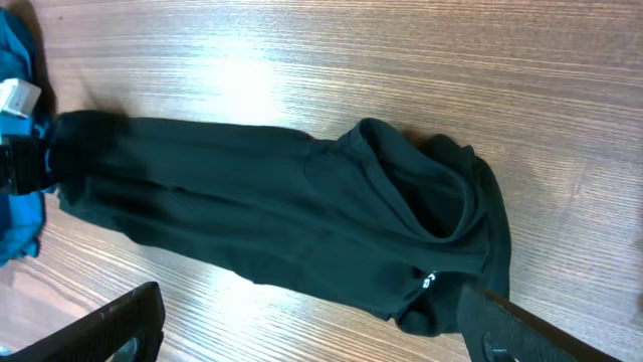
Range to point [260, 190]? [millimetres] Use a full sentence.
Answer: In this image, the depth of point [260, 190] is roughly 352 mm.
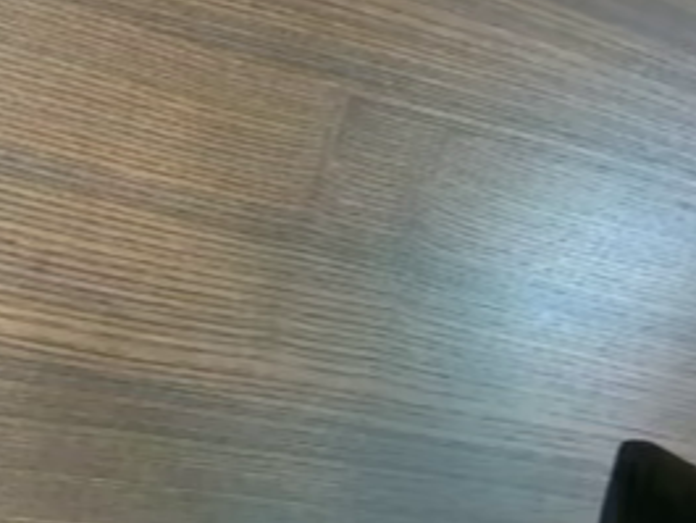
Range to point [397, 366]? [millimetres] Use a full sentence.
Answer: In this image, the depth of point [397, 366] is roughly 297 mm.
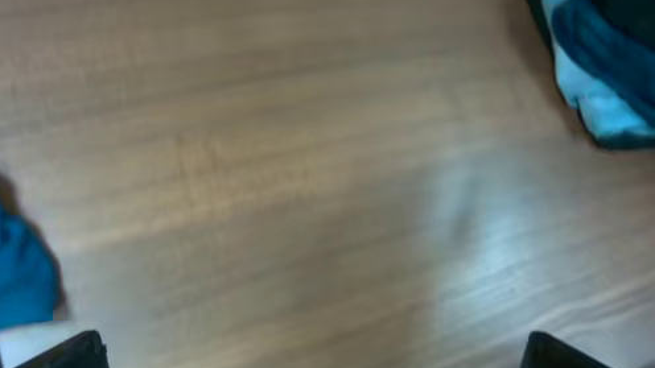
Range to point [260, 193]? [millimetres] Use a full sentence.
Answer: In this image, the depth of point [260, 193] is roughly 476 mm.
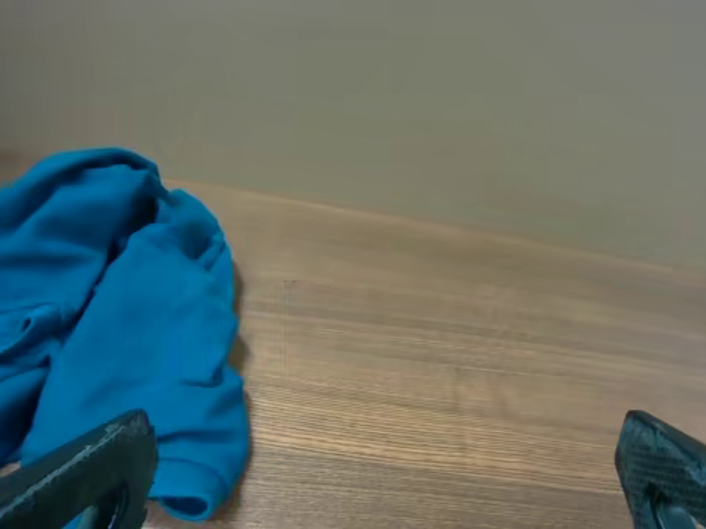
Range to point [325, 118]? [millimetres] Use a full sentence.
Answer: In this image, the depth of point [325, 118] is roughly 573 mm.
